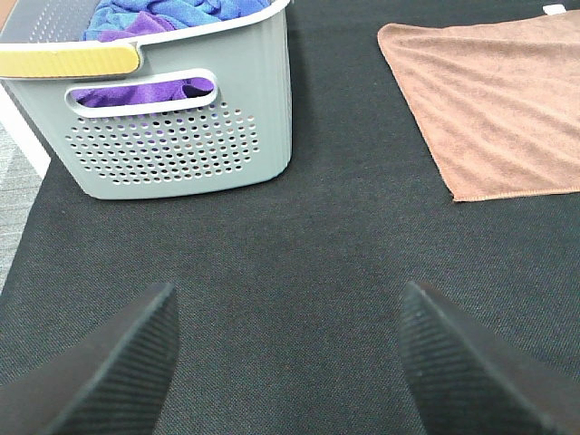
pixel (212,89) depth estimate ... 385 millimetres
Euclidean pixel (448,54)–pixel (210,265) ... 433 millimetres
basket (x, y) ... (181,154)
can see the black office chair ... no
